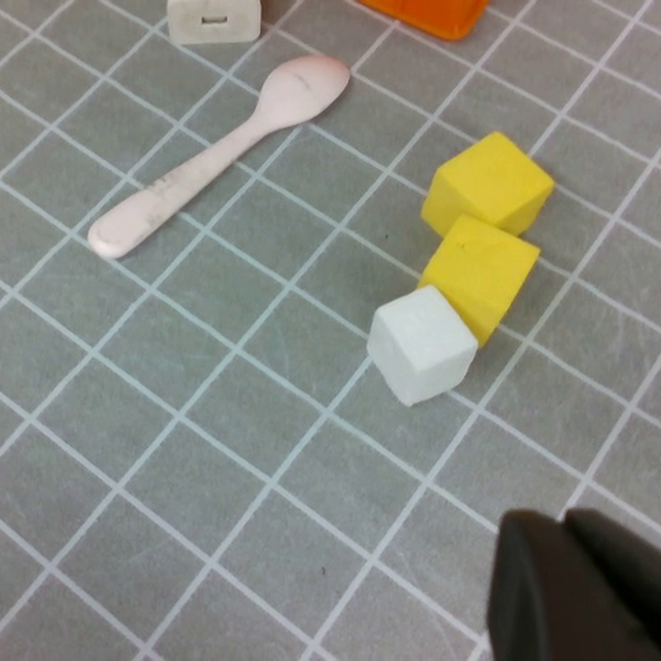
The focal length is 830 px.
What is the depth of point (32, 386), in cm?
36.2
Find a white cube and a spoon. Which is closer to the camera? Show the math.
White cube: pixel (422, 344), depth ≈ 33.1 cm
Spoon: pixel (307, 83), depth ≈ 42.0 cm
Depths: 33.1 < 42.0
Answer: white cube
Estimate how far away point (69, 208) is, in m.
0.397
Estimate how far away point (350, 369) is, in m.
0.365
